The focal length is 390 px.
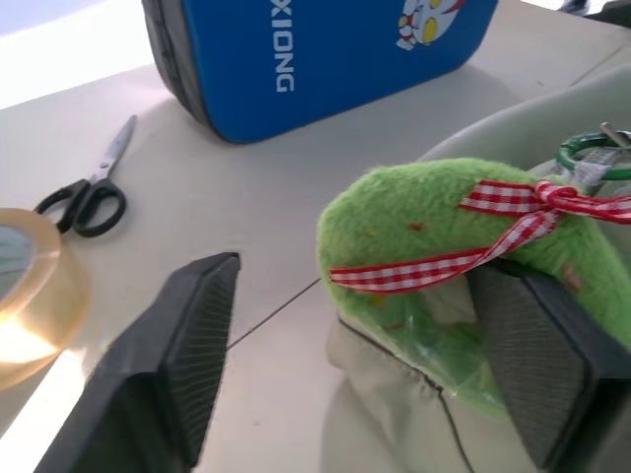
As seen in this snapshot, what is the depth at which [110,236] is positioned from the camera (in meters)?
0.286

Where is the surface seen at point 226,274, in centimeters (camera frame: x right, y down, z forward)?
(-2.1, 0.8, 9.1)

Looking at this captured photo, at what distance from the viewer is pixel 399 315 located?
102 mm

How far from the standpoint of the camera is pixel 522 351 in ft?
0.246

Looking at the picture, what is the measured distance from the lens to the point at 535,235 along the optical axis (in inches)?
3.13

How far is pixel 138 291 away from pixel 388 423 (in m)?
0.176

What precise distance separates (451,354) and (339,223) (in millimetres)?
45

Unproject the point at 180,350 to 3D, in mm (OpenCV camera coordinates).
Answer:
(-22, 18, 63)

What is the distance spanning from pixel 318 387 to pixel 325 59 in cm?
26.9

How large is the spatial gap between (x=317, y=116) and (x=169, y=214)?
0.559ft

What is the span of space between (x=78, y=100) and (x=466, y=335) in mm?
468

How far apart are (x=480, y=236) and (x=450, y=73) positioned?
1.431 ft

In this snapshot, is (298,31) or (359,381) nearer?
(359,381)

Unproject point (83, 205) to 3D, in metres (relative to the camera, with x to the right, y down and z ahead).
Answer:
(-0.178, -0.025, 0.296)

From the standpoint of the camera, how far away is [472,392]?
0.326ft

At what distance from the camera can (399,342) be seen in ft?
0.337

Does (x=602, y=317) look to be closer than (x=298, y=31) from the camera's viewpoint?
Yes

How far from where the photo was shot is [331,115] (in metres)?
0.388

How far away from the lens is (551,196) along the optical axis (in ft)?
0.258

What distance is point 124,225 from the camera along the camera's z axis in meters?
0.293

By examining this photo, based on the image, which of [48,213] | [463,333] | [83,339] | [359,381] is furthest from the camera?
[48,213]

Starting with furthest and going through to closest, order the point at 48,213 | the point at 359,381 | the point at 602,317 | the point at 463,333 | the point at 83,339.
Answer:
the point at 48,213
the point at 83,339
the point at 359,381
the point at 463,333
the point at 602,317

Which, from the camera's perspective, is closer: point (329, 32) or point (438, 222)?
point (438, 222)
